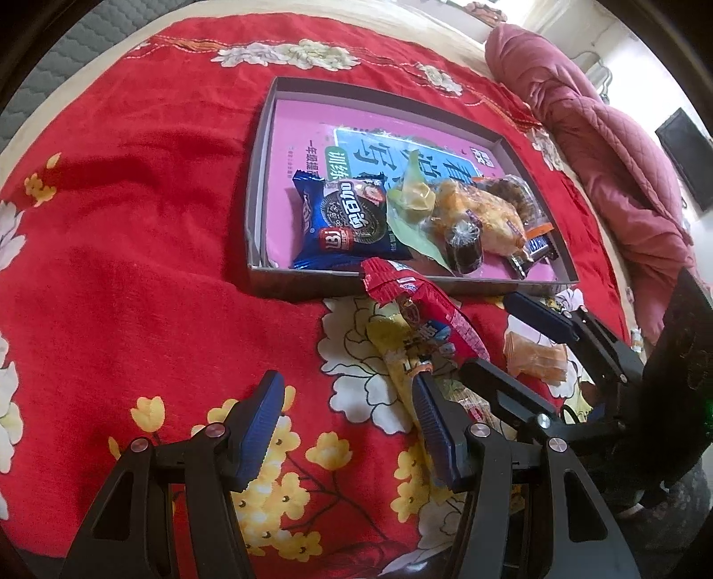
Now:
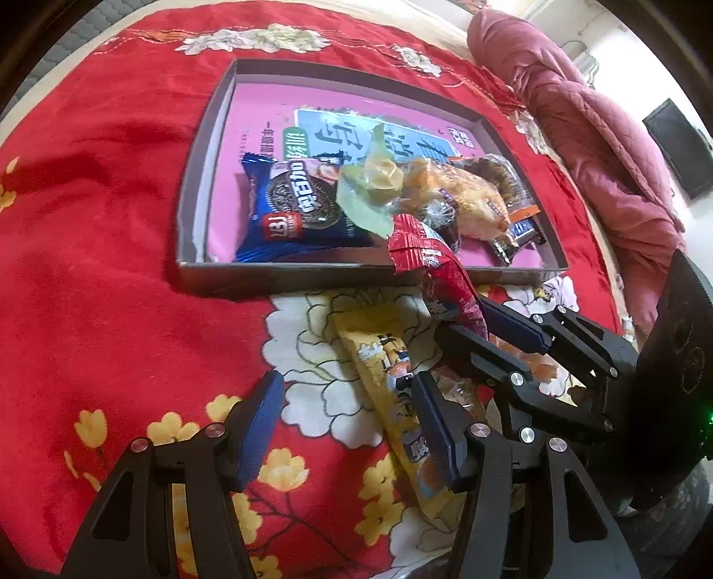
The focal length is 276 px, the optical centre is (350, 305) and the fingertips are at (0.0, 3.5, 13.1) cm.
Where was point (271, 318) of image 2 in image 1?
[325, 319]
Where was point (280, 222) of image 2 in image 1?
[334, 236]
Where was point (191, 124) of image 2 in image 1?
[240, 139]
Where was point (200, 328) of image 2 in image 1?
[262, 326]
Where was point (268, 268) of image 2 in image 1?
[328, 276]
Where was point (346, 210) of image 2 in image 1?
[391, 228]
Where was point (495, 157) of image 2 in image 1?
[513, 179]
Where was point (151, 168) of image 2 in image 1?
[205, 177]
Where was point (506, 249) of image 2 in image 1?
[523, 264]
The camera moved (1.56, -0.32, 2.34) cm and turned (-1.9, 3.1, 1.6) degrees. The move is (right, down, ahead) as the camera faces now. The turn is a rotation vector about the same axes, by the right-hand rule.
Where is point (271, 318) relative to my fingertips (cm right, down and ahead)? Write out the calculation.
Match in image 1: (325, 319)
Lens distortion: small
Corrected for the turn = (325, 319) rotated by (1.9, -3.1, -1.6) degrees = (310, 311)
Parallax in x = 310 - 271 = 39 px
Pixels from centre = 310 - 350 = -40 px
Depth = (focal length · move right - pixels from centre · move ahead) / parallax = (276 · 1.56 - (-40) · 2.34) / 39 = (430.56 - (-93.6)) / 39 = 524.16 / 39 = 13.4 cm
Right of the camera = (x - centre x) · depth / focal length = (271 - 350) · 13.4 / 276 = -3.8 cm
Down from the camera = (y - centre y) · depth / focal length = (318 - 305) · 13.4 / 276 = 0.6 cm
Offset = (right, down, depth) - fingertips = (-3.8, 0.6, 13.4) - (0.0, 3.5, 13.1) = (-3.8, -2.9, 0.3) cm
If I closed now, would that point be between the fingertips? no
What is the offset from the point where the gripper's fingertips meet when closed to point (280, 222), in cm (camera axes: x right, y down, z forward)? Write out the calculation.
Match in image 1: (334, 236)
Lens distortion: too large to triangulate
Estimated depth ≈ 12.6 cm
Right of the camera ≈ -3.4 cm
Down from the camera ≈ -4.0 cm
Offset = (right, down, depth) - fingertips = (-3.4, -4.0, 12.6) - (0.0, 3.5, 13.1) = (-3.4, -7.5, -0.5) cm
If I closed now, would that point be between the fingertips? no
